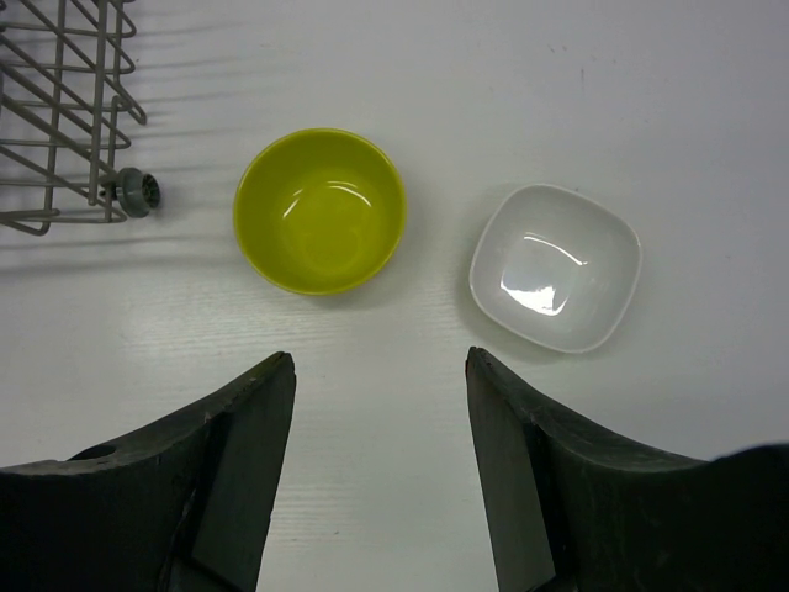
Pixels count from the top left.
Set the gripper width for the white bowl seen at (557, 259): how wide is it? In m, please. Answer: That'd be about 0.105 m.
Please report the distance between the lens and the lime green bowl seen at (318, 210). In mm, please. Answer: The lime green bowl seen at (318, 210) sits about 358 mm away.
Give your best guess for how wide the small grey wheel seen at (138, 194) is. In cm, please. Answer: Roughly 3.1 cm.
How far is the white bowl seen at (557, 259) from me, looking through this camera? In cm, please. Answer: 34.9 cm, roughly.
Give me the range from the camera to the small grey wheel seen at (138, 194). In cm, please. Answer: 33.5 cm from the camera.
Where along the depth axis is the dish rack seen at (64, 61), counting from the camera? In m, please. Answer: 0.371 m.
